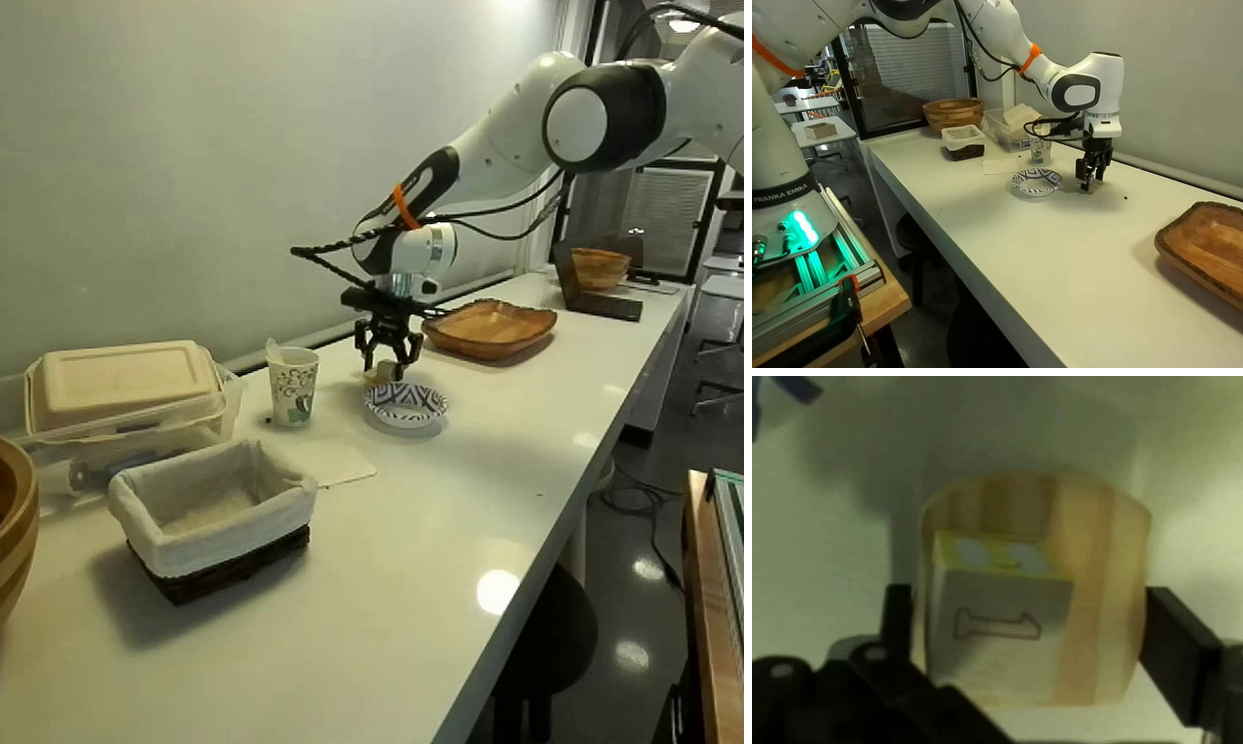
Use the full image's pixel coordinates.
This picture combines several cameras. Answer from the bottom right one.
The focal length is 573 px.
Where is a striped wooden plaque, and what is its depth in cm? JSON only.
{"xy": [1102, 589], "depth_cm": 15.7}
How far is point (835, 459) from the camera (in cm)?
16.5
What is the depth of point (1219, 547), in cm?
18.0
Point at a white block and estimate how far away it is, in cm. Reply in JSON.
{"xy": [997, 629], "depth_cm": 13.1}
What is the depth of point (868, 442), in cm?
16.4
